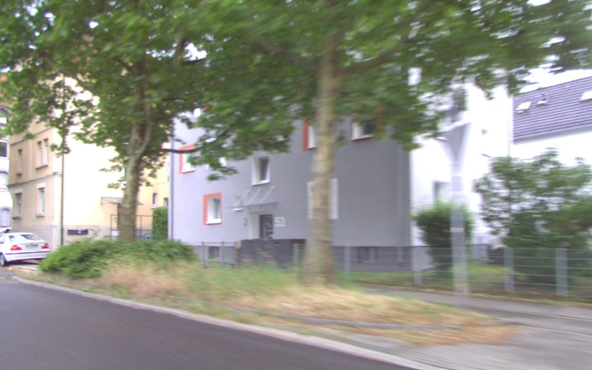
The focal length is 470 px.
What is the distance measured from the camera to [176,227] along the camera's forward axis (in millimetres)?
26381

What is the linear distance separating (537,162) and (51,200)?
30205mm

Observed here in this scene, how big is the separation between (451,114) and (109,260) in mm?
8947

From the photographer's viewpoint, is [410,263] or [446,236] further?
[410,263]

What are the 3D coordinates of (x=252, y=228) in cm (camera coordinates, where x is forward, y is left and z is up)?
(2207, 200, -199)

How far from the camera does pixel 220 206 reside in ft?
77.3

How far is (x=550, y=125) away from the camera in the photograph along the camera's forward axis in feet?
87.4

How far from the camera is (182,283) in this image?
8.96 meters

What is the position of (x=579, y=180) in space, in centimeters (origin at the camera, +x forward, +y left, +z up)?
(1015, -636, 11)

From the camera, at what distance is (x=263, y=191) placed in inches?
845

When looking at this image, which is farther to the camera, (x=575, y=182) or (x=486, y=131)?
(x=486, y=131)

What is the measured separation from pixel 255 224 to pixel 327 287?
47.6 feet

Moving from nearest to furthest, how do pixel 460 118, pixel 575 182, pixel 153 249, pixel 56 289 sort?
pixel 460 118
pixel 575 182
pixel 56 289
pixel 153 249

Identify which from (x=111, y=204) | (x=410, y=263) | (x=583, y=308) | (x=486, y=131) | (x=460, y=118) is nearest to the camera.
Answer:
(x=460, y=118)

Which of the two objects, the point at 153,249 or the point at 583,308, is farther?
the point at 153,249

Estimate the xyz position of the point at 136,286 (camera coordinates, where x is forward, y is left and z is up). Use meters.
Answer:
(9.89, 3.30, -2.05)

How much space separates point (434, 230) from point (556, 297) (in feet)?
13.0

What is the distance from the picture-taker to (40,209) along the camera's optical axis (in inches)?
1344

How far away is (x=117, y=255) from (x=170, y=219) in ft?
47.0

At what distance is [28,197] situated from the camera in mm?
35381

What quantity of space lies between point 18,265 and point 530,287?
2088cm

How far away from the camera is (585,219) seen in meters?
10.8

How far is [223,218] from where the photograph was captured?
76.8ft
